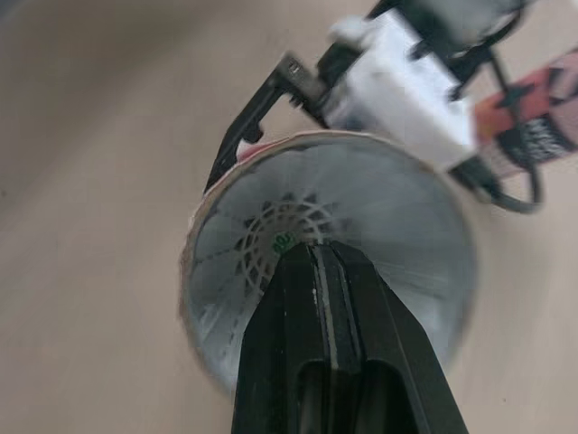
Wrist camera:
From where the picture was taken, the spot at x=257, y=221 is about 11.3 centimeters away.
Relative to the camera, the spot at x=372, y=228 sits at a depth of 11.0 centimeters.
The camera is separated from the white shuttlecock at x=262, y=231 by 11.7 centimeters.
A string stretched from the spot at x=370, y=218 to the white shuttlecock at x=262, y=231 would measure 3.5 centimeters.
